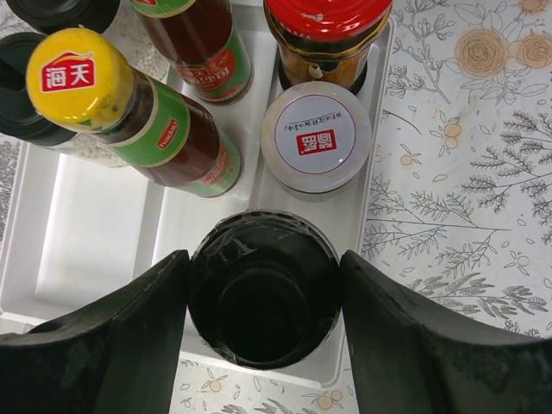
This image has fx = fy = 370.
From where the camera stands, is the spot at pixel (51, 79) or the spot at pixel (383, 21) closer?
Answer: spot at pixel (51, 79)
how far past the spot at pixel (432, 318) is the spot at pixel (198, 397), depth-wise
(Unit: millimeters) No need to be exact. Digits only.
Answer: 223
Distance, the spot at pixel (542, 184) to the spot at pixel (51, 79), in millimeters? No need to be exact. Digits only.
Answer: 325
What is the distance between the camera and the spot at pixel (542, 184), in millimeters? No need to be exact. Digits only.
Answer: 288
